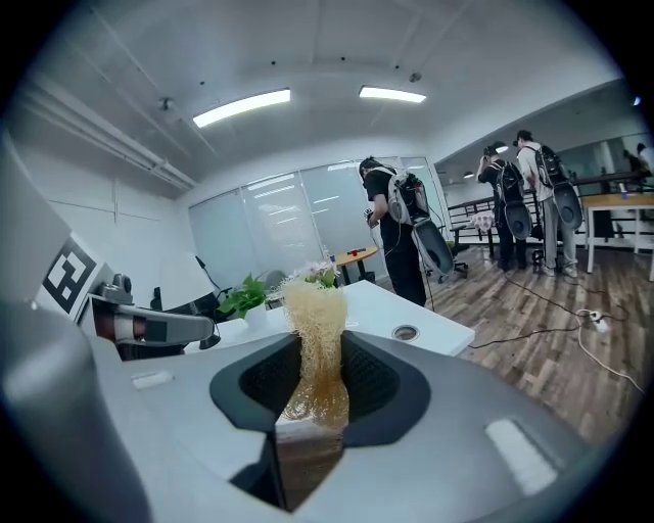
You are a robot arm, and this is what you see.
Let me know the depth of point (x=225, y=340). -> About 0.48m from the camera.
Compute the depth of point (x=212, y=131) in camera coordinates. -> It's about 1.75m away.
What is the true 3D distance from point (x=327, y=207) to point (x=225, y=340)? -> roughly 2.41m
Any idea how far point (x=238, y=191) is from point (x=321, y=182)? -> Close to 1.42m.
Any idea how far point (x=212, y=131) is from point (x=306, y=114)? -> Looks like 1.68m.
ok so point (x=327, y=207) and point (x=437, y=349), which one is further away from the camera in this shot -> Point (x=327, y=207) is the farther one.
